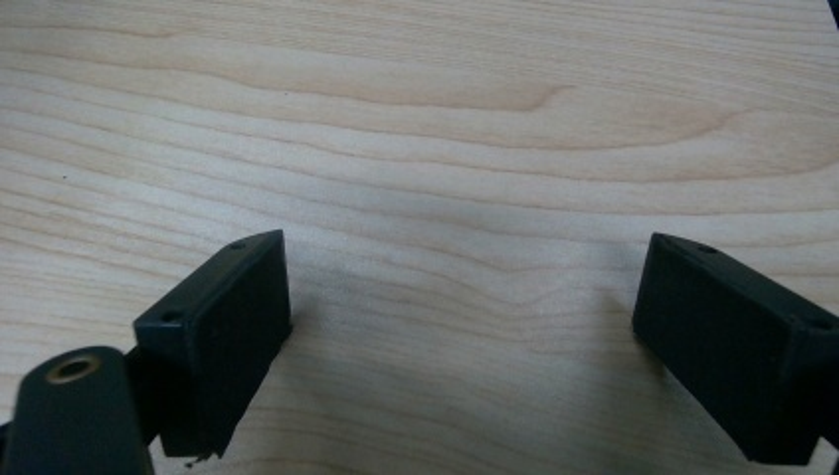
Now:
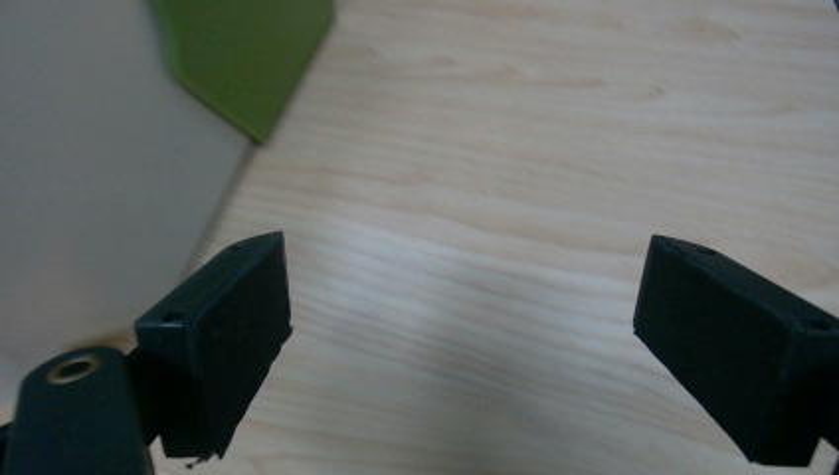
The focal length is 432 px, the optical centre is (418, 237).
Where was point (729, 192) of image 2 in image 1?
[601, 30]
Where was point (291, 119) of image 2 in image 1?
out of view
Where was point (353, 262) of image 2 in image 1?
[64, 136]
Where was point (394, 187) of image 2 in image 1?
[150, 42]
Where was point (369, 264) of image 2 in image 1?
[85, 137]
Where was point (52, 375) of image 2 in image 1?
on the gripper
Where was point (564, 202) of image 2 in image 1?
[379, 50]
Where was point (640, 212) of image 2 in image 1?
[479, 58]
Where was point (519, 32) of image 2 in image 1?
out of view
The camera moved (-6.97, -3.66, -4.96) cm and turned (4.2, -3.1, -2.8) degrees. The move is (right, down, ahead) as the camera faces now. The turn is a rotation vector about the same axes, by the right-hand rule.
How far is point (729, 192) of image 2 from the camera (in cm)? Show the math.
Match in image 1: (601, 30)
Lens distortion: small
Without the rotation = (601, 30) rotated by (-4.2, 3.1, 2.8) degrees = (632, 73)
Disparity in y = 73 - 192 = -119 px
Pixels from centre = 73 - 237 = -164 px
Depth = (focal length * move down - pixels from centre * move ahead) / disparity = (432 * (-3.66) - (-164) * (-4.96)) / (-119) = (-1581.12 - 813.44) / (-119) = -2394.56 / (-119) = 20.1 cm
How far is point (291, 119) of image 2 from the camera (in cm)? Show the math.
Match in image 1: out of view, so can't triangulate
Estimated depth: about 23.3 cm
